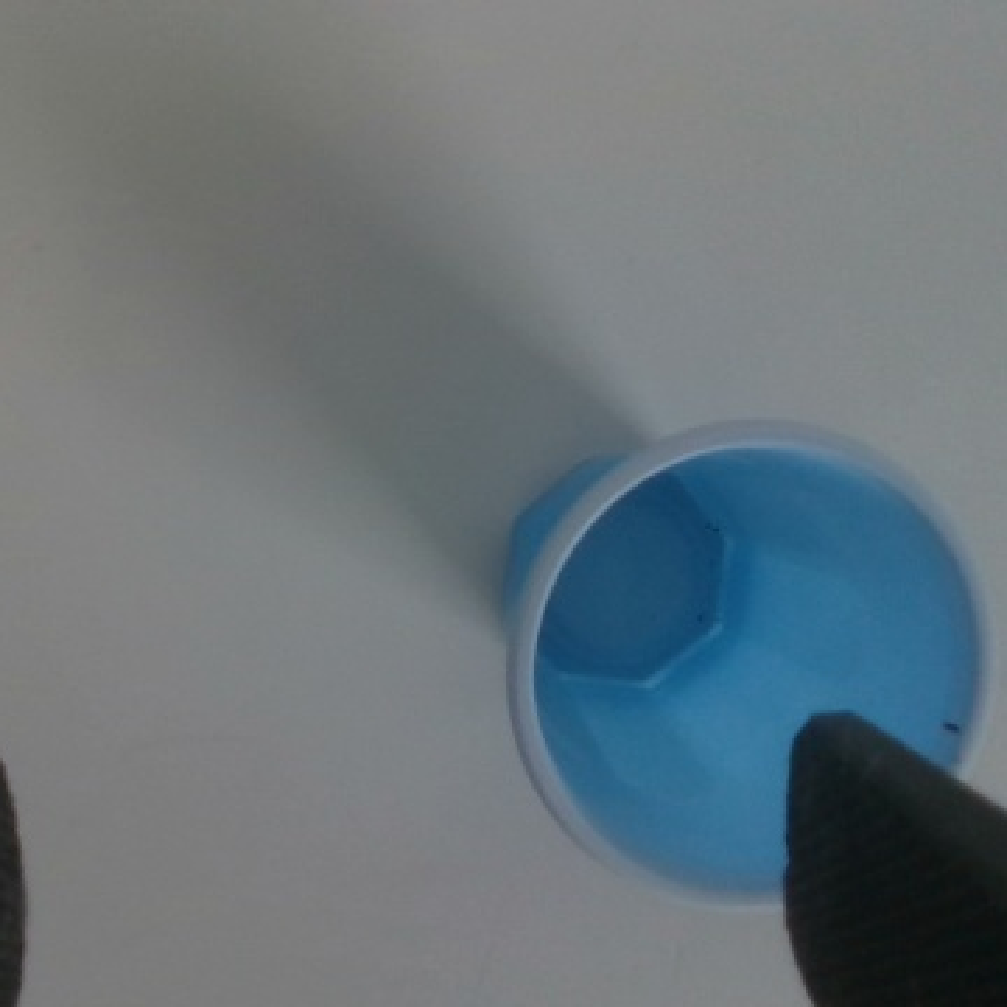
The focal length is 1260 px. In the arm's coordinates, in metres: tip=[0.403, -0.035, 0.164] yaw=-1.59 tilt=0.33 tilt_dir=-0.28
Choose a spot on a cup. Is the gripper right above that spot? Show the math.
Cup: pixel (748, 653)
Going straight down, the gripper lands at: (339, 606)
Error right in the picture ~ 0.075 m
Error up in the picture ~ -0.010 m
Picture right, in the arm's axes = (cos(yaw), sin(yaw)) = (cos(-1.59), sin(-1.59)) = (-0.019, -1.000)
Picture up, in the arm's axes = (-sin(yaw), cos(yaw)) = (1.000, -0.019)
Move = error right * picture right + error up * picture up = 0.075 * (-0.019, -1.000) + (-0.010) * (1.000, -0.019) = (-0.011, -0.075) m
Target = tip + move = (0.403, -0.035) + (-0.011, -0.075) = (0.392, -0.110) m
Length of the move = sqrt((-0.011)**2 + (-0.075)**2) = 0.076 m
Lined up (within 0.02 m)? 0.076 >= 0.02, so no
